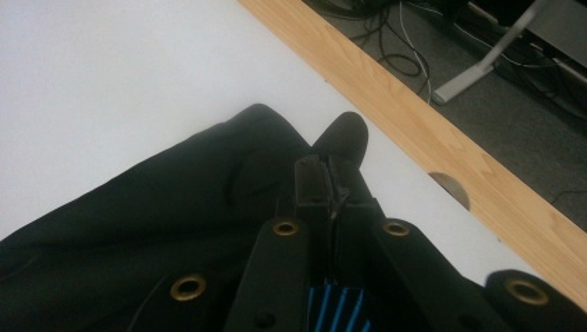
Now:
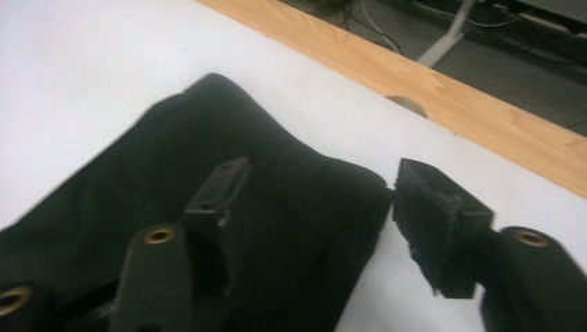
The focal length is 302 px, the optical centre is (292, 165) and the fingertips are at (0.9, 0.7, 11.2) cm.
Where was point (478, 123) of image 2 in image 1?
[517, 222]
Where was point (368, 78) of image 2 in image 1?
[416, 145]
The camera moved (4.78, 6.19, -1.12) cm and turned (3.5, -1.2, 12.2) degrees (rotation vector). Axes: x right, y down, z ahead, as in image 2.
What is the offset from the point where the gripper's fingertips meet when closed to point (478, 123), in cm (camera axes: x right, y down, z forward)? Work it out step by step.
In image 1: (517, 222)
Lens distortion: small
Corrected for the turn = (517, 222) rotated by (-3.5, 1.2, -12.2) degrees = (538, 191)
Shift in y = 191 - 123 = 68 px
Pixels from centre = 191 - 165 = 26 px
Depth = (focal length × move down - pixels from centre × move ahead) / shift = (302 × 6.19 - 26 × (-1.12)) / 68 = (1869.38 - (-29.12)) / 68 = 1898.5 / 68 = 27.9 cm
Right of the camera = (x - centre x) × depth / focal length = (478 - 292) × 27.9 / 302 = 17.2 cm
Down from the camera = (y - centre y) × depth / focal length = (123 - 165) × 27.9 / 302 = -3.9 cm
Offset = (right, down, depth) - fingertips = (17.2, -3.9, 27.9) - (0.9, 0.7, 11.2) = (16.3, -4.6, 16.7) cm
Would the fingertips close on that exact spot? no
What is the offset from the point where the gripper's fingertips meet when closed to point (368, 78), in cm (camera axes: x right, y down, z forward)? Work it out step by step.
In image 1: (416, 145)
Lens distortion: small
Corrected for the turn = (416, 145) rotated by (-3.5, 1.2, -12.2) degrees = (418, 137)
Shift in y = 137 - 78 = 59 px
Pixels from centre = 137 - 165 = -28 px
Depth = (focal length × move down - pixels from centre × move ahead) / shift = (302 × 6.19 - (-28) × (-1.12)) / 59 = (1869.38 - 31.36) / 59 = 1838.02 / 59 = 31.2 cm
Right of the camera = (x - centre x) × depth / focal length = (368 - 292) × 31.2 / 302 = 7.9 cm
Down from the camera = (y - centre y) × depth / focal length = (78 - 165) × 31.2 / 302 = -9.0 cm
Offset = (right, down, depth) - fingertips = (7.9, -9.0, 31.2) - (0.9, 0.7, 11.2) = (7.0, -9.7, 20.0) cm
Would the fingertips close on that exact spot? no
